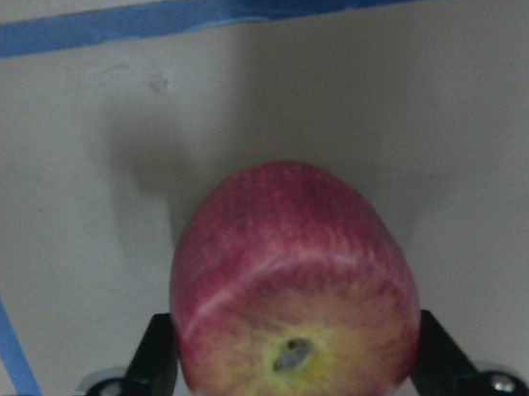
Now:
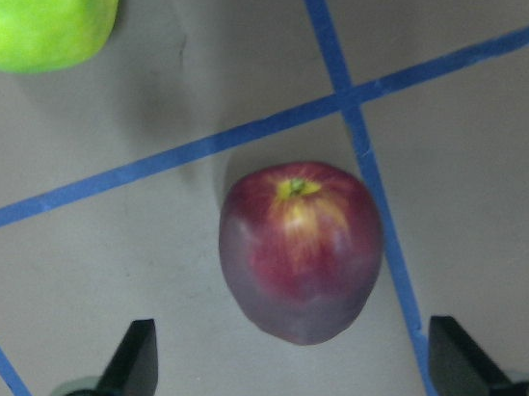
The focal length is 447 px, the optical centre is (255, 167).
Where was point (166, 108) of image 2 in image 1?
out of view
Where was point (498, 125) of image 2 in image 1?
[154, 150]
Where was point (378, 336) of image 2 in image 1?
out of view
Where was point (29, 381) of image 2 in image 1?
out of view
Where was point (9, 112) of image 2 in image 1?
out of view
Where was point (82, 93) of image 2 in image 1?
out of view
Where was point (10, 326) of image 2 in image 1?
out of view
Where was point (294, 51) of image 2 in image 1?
out of view
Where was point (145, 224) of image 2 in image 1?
out of view
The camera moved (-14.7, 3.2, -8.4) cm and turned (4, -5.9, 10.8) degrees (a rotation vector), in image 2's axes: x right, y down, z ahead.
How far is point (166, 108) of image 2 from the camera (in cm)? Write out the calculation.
Match in image 1: out of view, so can't triangulate
Depth ≈ 22.4 cm
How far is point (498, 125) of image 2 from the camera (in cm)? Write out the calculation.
Match in image 1: (154, 150)
Lens distortion: small
With the camera's turn undone = (154, 150) rotated by (-4, 5.9, -10.8) degrees = (203, 196)
Parallax in x = 203 - 498 = -295 px
Pixels from centre = 203 - 255 = -52 px
Depth = (focal length × move right - pixels from centre × move ahead) / parallax = (447 × (-14.7) - (-52) × (-8.4)) / (-295) = (-6570.9 - 436.8) / (-295) = -7007.7 / (-295) = 23.8 cm
